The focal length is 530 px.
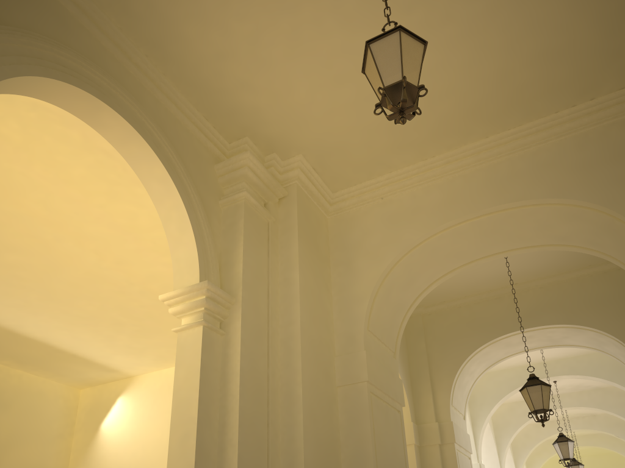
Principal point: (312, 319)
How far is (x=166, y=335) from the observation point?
1305cm

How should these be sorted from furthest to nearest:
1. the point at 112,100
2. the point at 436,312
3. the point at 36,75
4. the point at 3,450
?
the point at 3,450
the point at 436,312
the point at 112,100
the point at 36,75

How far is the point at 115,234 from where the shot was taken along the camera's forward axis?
361 inches

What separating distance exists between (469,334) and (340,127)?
593cm

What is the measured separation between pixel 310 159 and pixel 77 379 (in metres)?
11.5

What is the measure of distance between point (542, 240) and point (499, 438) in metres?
12.8

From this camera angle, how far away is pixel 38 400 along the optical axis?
598 inches

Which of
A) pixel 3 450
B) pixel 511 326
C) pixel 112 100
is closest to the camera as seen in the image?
pixel 112 100

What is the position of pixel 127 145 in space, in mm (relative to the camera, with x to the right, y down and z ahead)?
(-1987, -1861, 5734)

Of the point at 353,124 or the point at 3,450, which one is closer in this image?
the point at 353,124

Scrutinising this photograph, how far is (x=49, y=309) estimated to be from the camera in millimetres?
11590

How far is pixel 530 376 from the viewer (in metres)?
8.79

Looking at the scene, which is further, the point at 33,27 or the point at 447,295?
the point at 447,295

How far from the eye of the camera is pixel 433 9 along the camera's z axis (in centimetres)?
556

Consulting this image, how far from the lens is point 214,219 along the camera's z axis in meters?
6.68

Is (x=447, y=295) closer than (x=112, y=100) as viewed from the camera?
No

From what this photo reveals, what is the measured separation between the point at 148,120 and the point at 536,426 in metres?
20.7

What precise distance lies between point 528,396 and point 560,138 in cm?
396

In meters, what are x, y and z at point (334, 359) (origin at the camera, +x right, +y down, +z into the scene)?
(0.30, 0.55, 7.31)

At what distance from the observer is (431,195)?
7.59m

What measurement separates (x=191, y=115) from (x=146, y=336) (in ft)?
24.7

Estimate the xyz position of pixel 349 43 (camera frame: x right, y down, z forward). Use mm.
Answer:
(407, -3039, 5886)

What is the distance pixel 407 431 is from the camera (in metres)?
10.7
